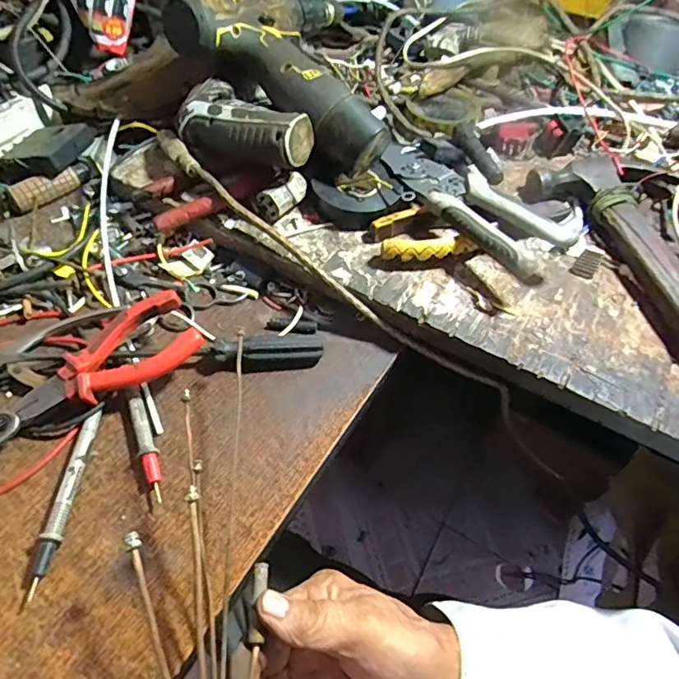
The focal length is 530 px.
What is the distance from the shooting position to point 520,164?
49.6 cm

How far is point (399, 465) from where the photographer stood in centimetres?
119.0

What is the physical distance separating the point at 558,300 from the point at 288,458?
0.753ft

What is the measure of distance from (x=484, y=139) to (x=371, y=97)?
0.415ft

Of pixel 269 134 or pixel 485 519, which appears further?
pixel 485 519

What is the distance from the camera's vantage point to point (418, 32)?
0.58 m

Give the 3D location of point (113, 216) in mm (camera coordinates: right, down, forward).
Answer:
(-186, -101, 435)

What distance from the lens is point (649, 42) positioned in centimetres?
63.6

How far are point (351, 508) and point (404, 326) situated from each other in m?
0.84

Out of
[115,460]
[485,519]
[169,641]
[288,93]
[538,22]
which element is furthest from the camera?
[485,519]

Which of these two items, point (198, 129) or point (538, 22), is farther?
point (538, 22)

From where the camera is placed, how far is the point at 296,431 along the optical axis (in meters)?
0.35

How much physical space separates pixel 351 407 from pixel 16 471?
21.3 cm

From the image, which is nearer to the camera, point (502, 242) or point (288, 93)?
point (502, 242)

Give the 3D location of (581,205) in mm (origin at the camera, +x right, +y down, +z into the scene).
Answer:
(209, -115, 456)

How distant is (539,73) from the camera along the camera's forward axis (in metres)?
0.57

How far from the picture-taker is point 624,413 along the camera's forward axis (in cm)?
34.2

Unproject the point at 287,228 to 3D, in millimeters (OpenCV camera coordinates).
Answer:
(-41, -88, 419)

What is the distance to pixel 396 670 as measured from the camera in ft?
0.93

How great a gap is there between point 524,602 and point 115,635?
1.01 metres

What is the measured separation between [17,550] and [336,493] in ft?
2.92

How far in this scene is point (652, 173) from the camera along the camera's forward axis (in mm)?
458

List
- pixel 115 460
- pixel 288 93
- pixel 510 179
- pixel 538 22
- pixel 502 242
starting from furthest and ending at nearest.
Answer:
1. pixel 538 22
2. pixel 510 179
3. pixel 288 93
4. pixel 502 242
5. pixel 115 460
